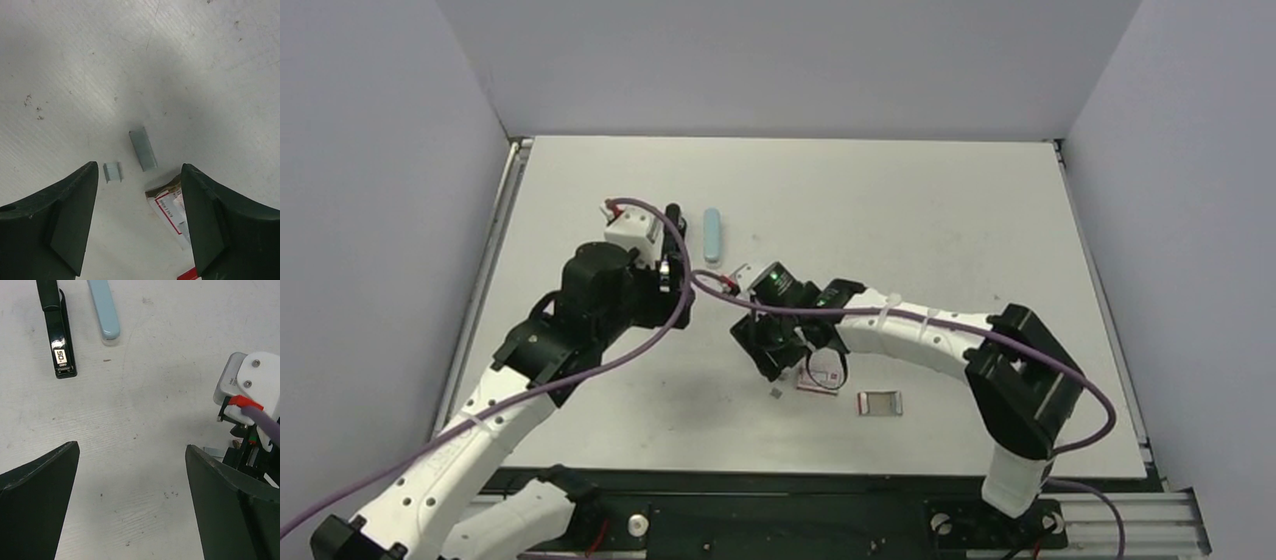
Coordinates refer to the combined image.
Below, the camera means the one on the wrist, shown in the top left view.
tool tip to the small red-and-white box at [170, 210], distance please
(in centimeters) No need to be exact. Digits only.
7
